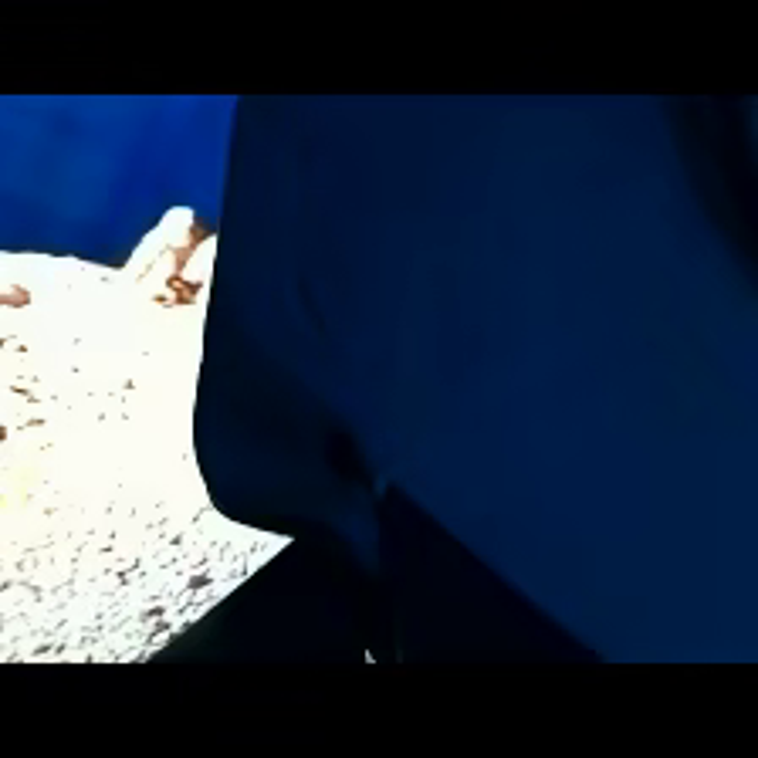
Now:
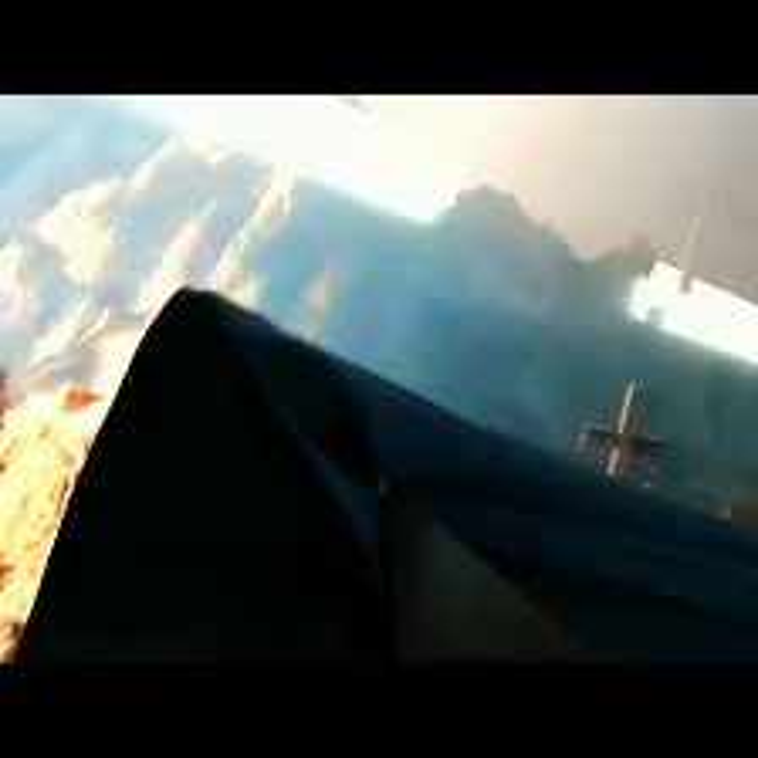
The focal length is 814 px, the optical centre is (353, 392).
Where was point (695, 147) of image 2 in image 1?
out of view
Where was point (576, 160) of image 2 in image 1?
out of view
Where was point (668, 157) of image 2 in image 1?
out of view
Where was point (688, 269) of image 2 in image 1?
out of view
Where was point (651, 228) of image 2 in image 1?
out of view
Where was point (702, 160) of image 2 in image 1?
out of view
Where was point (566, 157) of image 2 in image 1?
out of view
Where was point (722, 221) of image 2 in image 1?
out of view
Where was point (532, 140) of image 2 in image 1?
out of view
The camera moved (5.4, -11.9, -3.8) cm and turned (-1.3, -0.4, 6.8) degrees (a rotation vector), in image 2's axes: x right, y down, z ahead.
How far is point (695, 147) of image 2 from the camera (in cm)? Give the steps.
Match in image 1: out of view, so can't triangulate
Estimated depth ≈ 33.3 cm
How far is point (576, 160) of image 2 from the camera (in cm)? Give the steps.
Match in image 1: out of view, so can't triangulate
Estimated depth ≈ 31.2 cm
